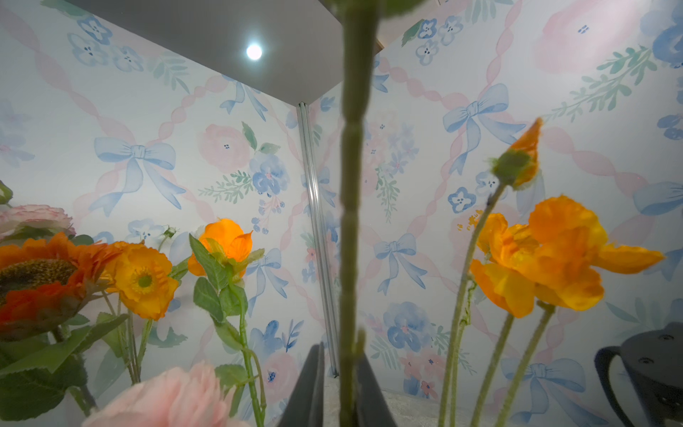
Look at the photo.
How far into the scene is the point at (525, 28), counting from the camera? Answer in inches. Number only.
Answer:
20.5
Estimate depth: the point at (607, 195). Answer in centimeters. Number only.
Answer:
45.6
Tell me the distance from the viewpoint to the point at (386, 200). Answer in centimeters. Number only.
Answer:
74.9
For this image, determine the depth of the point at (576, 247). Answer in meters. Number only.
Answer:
0.105
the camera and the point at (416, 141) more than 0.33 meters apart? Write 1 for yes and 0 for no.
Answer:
1
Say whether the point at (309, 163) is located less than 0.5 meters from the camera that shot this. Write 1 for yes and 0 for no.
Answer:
0
